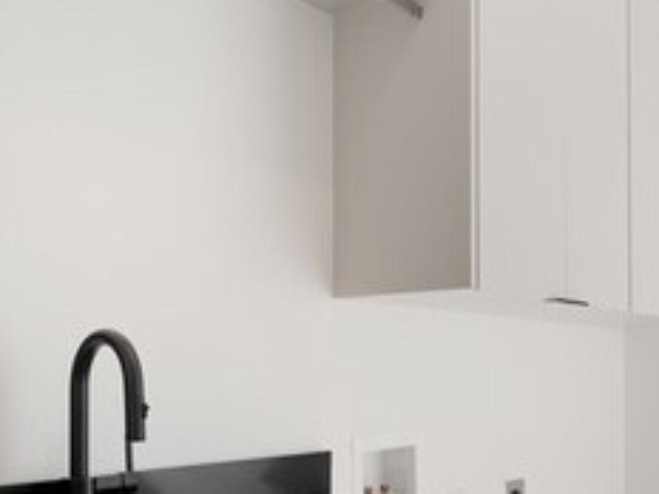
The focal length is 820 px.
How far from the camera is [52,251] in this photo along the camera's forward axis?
1.58 meters

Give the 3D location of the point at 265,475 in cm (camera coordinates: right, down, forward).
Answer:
(-13, 49, 179)

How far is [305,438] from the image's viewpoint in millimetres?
1911

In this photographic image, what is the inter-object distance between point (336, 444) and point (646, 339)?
1.63 meters

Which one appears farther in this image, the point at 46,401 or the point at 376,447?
the point at 376,447

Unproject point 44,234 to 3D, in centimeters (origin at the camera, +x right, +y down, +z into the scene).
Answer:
(-46, -1, 158)

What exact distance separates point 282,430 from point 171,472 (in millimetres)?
304

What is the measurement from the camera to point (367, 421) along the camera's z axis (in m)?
2.05

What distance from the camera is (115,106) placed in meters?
1.70

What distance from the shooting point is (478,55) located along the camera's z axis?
1.80 metres

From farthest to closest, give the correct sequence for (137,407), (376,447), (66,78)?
1. (376,447)
2. (66,78)
3. (137,407)

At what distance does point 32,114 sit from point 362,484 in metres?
1.04

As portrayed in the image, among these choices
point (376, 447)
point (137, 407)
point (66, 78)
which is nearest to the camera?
point (137, 407)

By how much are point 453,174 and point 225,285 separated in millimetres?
523

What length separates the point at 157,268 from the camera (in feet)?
5.63

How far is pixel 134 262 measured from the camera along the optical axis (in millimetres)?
1684

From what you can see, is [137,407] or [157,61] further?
[157,61]

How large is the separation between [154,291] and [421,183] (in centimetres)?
58

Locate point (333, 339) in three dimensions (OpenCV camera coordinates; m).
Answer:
(0.02, 0.22, 2.00)

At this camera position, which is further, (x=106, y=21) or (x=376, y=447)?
(x=376, y=447)

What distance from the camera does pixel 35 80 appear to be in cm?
161

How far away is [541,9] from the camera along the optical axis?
201 centimetres

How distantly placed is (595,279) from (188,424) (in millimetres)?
1094
